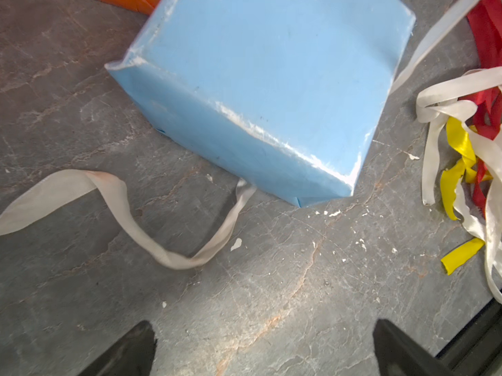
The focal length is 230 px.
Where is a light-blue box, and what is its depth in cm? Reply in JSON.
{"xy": [259, 76], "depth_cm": 11.4}
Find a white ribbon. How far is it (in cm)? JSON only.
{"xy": [65, 186], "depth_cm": 15.1}
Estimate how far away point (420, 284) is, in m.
0.244
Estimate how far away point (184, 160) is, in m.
0.178
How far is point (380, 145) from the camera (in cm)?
24.7
